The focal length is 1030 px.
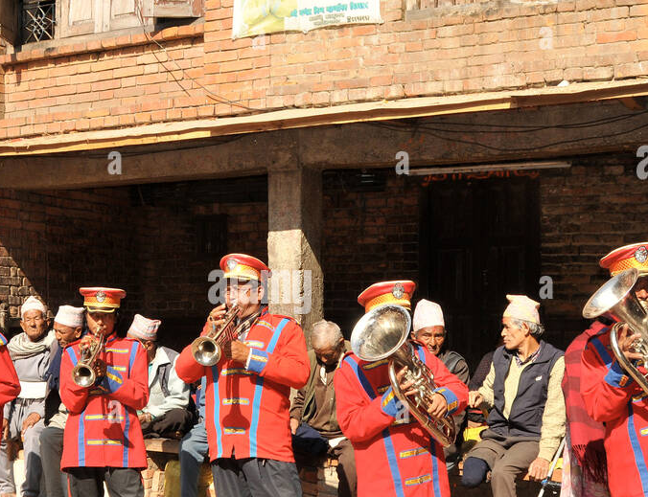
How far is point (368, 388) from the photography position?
215 inches

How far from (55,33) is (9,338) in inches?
127

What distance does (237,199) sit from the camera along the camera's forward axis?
40.8 ft

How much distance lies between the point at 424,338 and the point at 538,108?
8.50ft

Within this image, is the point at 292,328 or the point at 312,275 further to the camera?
the point at 312,275

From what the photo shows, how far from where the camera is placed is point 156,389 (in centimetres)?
858

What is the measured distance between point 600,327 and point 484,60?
4083 mm

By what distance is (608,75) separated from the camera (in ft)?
27.1

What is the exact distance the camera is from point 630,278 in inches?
190

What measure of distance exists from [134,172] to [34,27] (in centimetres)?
233

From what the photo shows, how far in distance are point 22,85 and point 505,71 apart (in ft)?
16.7

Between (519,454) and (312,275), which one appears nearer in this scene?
(519,454)

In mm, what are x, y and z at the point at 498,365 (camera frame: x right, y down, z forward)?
(1264, 850, 7502)

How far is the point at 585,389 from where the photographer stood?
5.09 m

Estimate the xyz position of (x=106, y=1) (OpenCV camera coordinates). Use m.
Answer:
(-2.18, -2.46, 10.40)

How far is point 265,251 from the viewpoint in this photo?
12.2 metres

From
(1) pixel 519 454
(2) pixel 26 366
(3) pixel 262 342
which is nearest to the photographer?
(3) pixel 262 342

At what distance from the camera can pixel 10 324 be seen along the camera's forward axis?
1064 cm

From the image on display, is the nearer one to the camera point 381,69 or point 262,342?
point 262,342

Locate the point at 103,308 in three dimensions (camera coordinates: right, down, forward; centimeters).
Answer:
(-147, 40, 678)

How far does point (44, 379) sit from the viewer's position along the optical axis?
894cm

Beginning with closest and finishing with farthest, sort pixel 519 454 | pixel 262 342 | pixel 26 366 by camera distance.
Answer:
pixel 262 342, pixel 519 454, pixel 26 366

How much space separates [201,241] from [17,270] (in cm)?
256
